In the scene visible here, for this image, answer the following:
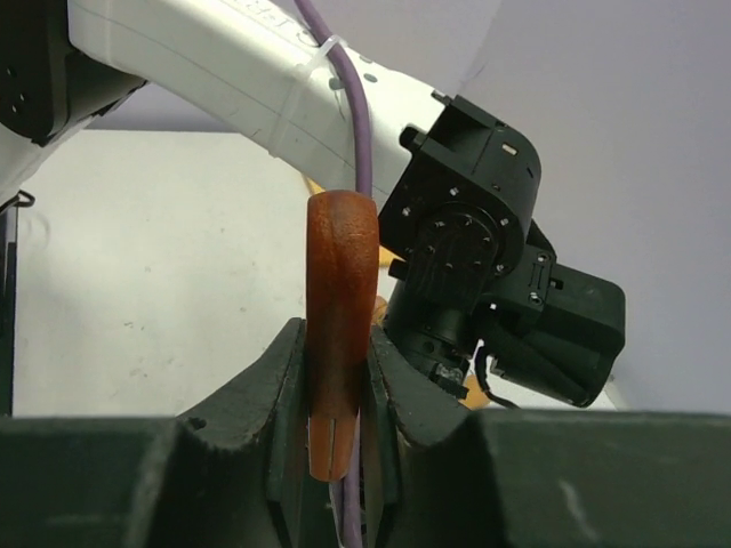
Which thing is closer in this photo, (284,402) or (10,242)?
(284,402)

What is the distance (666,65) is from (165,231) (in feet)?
2.189

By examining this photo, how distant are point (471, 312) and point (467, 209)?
0.052 metres

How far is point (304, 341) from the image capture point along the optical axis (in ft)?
0.384

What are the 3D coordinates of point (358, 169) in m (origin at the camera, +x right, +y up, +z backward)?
(-0.003, 0.046, -0.216)

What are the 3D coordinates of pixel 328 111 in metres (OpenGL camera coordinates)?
(-0.017, 0.072, -0.218)

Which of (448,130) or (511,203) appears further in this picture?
(448,130)

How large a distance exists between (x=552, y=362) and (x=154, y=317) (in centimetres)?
44.7

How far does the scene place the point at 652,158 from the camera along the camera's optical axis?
0.652 m

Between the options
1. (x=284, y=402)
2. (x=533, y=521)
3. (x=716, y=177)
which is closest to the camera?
(x=533, y=521)

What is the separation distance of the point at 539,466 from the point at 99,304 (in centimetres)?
59.5

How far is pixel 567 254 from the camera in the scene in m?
0.794

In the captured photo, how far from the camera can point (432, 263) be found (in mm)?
227

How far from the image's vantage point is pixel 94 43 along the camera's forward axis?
0.767 ft

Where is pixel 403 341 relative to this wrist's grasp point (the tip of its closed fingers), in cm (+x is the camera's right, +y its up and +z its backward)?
(2.9, -1.7, -10.9)

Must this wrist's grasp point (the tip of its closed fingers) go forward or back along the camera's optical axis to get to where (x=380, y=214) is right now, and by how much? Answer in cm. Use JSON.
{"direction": "forward", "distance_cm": 8.0}

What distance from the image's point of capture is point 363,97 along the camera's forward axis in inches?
8.35

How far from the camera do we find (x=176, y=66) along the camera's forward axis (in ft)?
0.756

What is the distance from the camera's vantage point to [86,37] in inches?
9.14

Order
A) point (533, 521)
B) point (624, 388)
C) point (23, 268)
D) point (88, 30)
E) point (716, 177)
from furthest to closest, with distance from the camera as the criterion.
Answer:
point (624, 388), point (716, 177), point (23, 268), point (88, 30), point (533, 521)

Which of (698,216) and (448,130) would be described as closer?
(448,130)

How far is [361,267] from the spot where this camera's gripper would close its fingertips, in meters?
0.052

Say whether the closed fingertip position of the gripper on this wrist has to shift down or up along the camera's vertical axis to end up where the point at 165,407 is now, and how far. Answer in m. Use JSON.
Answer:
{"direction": "down", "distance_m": 0.116}

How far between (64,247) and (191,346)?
0.203m

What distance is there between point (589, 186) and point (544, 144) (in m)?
0.114

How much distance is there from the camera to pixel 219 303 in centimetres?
59.3

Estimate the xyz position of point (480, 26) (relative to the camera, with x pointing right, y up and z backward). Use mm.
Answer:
(202, 435, -875)
